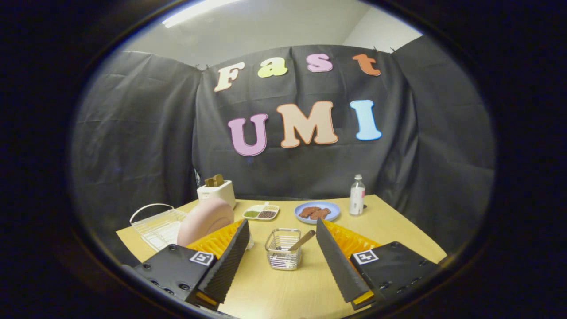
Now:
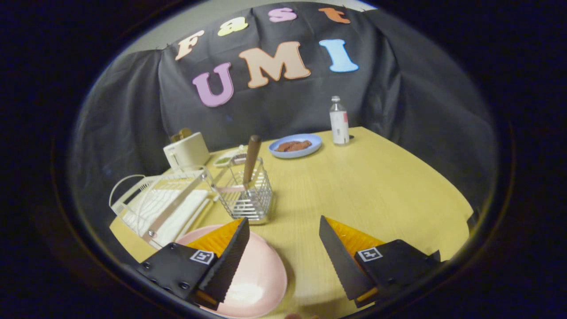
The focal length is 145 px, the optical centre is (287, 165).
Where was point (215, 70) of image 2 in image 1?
[252, 118]
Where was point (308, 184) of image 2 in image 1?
hidden
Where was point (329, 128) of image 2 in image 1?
[347, 197]
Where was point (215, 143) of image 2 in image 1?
[239, 190]
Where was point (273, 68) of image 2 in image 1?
[306, 131]
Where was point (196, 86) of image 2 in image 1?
[230, 129]
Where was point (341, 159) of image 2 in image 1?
[353, 229]
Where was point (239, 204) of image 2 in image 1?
[279, 262]
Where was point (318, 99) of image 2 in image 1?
[340, 167]
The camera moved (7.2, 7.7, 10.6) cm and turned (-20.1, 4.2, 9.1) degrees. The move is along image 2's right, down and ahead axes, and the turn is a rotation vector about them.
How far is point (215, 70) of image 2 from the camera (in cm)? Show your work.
In image 1: (252, 118)
Lens distortion: too large to triangulate
Estimated depth ≈ 63.3 cm
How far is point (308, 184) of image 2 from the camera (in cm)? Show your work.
In image 1: hidden, so can't triangulate
Estimated depth ≈ 31.2 cm
